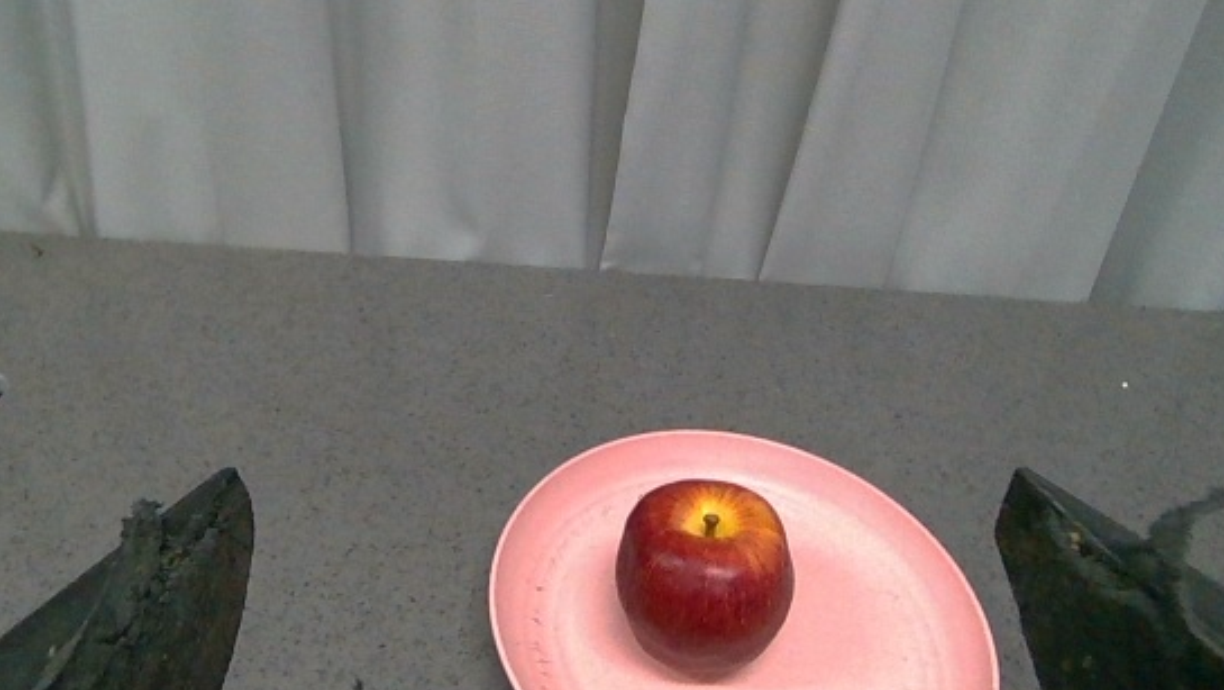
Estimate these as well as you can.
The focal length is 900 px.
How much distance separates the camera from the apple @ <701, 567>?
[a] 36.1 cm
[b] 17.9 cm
[a]
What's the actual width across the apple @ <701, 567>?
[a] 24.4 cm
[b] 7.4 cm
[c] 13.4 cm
[b]
